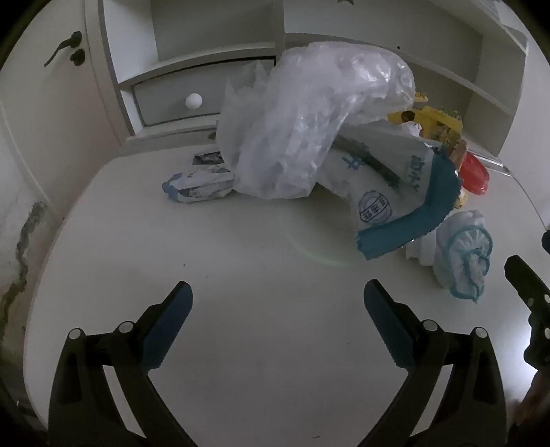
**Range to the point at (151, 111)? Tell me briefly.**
24.1 centimeters or so.

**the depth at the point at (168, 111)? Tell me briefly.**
That's 24.4 centimeters.

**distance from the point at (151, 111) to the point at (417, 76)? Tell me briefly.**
Straight line: 47.7 centimeters.

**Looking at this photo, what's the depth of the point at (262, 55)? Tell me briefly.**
18.5 centimeters from the camera.

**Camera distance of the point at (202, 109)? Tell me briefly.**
About 24.7 centimeters.

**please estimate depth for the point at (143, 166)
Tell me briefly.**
Estimated at 15.5 centimeters.

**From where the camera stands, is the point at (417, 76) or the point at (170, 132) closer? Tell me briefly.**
That would be the point at (170, 132).

